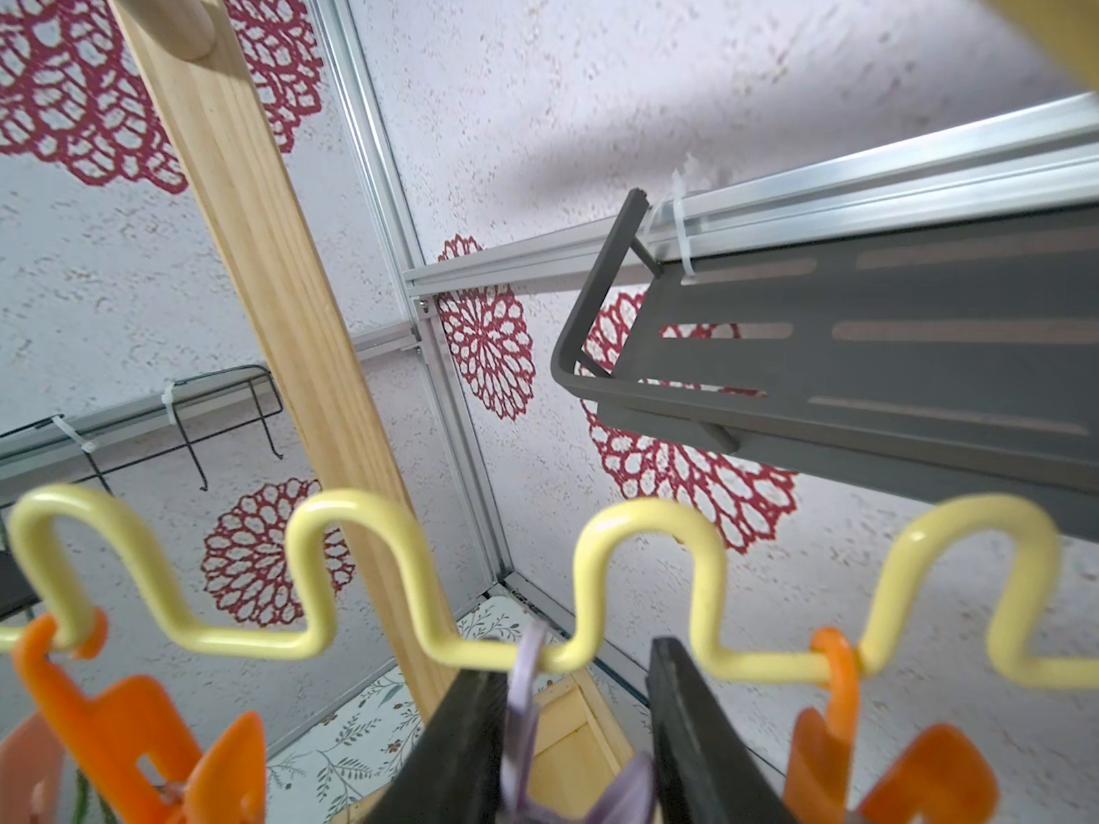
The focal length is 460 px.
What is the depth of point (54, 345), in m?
0.425
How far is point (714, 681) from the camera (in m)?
0.436
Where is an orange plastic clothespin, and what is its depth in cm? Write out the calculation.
Pixel: (823, 733)
Edge pixels: (796, 722), (856, 730)
Size in the image = sqrt((856 - 796)**2 + (730 - 722)**2) = 61 px
Real size ~ 1.0 cm
Distance from the camera = focal length * real size / size in the image = 460 * 1.0 / 61 = 7.5 cm
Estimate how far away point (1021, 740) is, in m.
0.251
